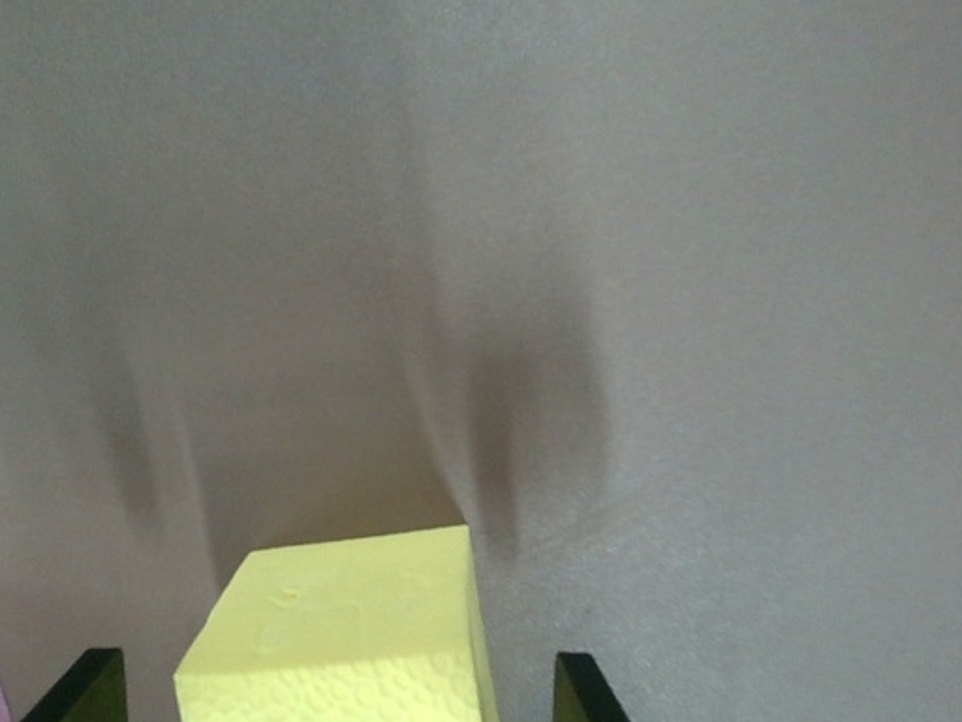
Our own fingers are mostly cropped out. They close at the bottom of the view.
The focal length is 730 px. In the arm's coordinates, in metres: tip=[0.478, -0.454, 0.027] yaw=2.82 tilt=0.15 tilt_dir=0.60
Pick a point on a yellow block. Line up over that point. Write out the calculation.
Yellow block: pixel (342, 702)
Going straight down, the gripper lands at: (339, 693)
Offset right in the image ≈ 0.005 m
Offset up in the image ≈ 0.016 m
Image right, in the arm's axes = (cos(yaw), sin(yaw)) = (cos(2.82), sin(2.82)) = (-0.949, 0.316)
Image up, in the arm's axes = (-sin(yaw), cos(yaw)) = (-0.316, -0.949)
Move = offset right × image right + offset up × image up = 0.005 × (-0.949, 0.316) + 0.016 × (-0.316, -0.949) = (-0.010, -0.014) m
Goal = tip + move = (0.478, -0.454) + (-0.010, -0.014) = (0.468, -0.468) m
Length of the move = √((-0.010)² + (-0.014)²) = 0.017 m
Lined up already (within 0.02 m)? 0.017 < 0.02, so yes
